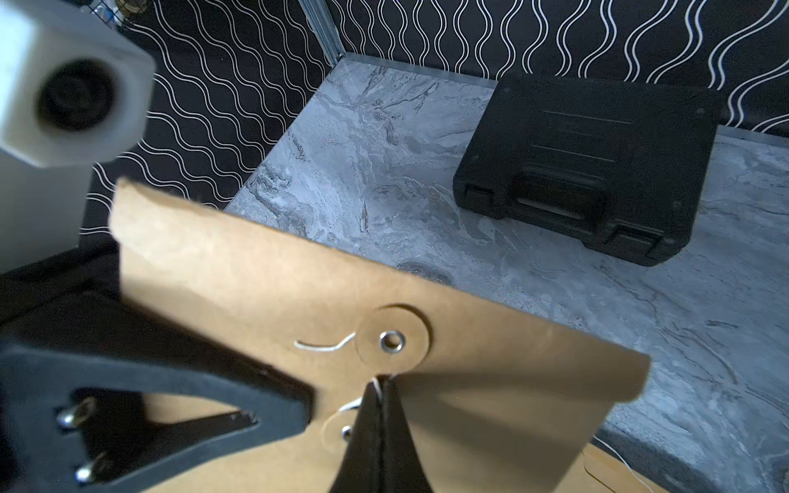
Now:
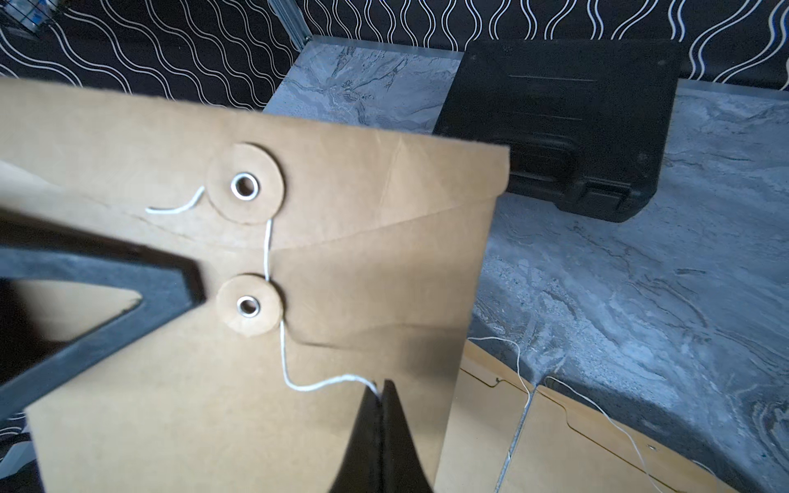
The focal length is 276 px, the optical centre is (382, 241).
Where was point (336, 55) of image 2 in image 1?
[368, 73]
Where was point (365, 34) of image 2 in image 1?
[397, 55]
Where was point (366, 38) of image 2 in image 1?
[398, 59]
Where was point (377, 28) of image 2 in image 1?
[409, 50]
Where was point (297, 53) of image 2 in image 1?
[330, 68]
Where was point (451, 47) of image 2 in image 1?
[483, 74]
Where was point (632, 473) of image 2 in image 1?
out of view
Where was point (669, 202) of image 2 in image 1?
[701, 250]
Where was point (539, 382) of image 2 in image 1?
hidden
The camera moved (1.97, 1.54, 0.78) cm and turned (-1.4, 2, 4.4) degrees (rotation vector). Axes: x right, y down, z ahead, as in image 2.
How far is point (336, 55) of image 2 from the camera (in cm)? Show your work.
In image 1: (368, 73)
Lens distortion: small, but non-square pixels can throw off triangulation
Depth ≈ 57.4 cm
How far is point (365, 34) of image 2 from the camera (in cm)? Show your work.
In image 1: (397, 55)
Lens distortion: small, but non-square pixels can throw off triangulation
Depth ≈ 58.2 cm
